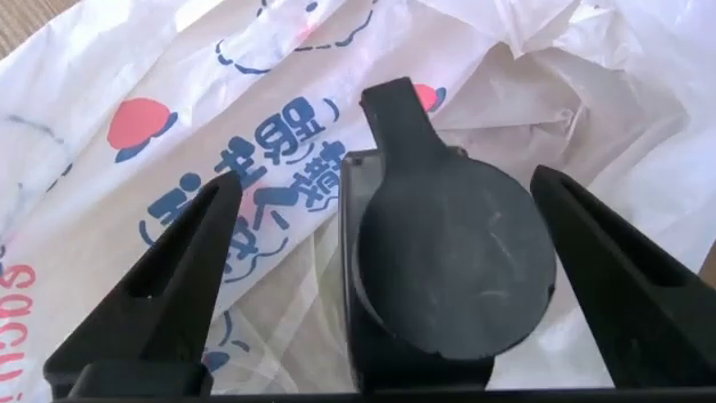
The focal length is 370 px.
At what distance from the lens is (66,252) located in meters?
0.153

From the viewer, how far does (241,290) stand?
17.6 centimetres

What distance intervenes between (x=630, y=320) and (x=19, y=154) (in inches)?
7.73

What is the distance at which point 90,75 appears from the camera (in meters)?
0.146

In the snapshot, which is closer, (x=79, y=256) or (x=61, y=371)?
(x=61, y=371)

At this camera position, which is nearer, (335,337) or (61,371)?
(61,371)

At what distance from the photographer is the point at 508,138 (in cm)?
17.5

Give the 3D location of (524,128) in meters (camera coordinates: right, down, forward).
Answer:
(0.076, -0.033, 0.171)

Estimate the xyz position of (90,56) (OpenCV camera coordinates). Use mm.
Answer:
(-107, -58, 146)

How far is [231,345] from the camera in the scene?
0.173 m

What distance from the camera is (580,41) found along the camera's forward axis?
0.144 meters

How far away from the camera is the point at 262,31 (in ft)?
0.530

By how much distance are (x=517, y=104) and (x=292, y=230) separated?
0.120 metres

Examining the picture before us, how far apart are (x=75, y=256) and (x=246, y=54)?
11.2 centimetres

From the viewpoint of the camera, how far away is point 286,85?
169 mm

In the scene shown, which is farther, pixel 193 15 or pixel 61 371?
pixel 193 15

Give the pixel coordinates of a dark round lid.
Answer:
[455,264]
